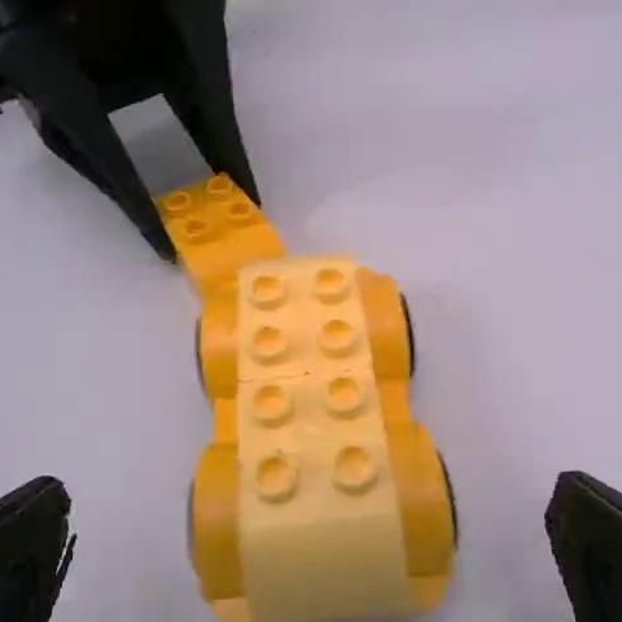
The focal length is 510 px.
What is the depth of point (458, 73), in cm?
26.3
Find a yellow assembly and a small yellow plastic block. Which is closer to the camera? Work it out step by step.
Yellow assembly: at (324, 512), depth ≈ 10.0 cm
Small yellow plastic block: at (220, 232), depth ≈ 17.6 cm
Depths: 10.0 < 17.6
Answer: yellow assembly
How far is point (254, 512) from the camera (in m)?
0.101
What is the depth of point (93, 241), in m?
0.208
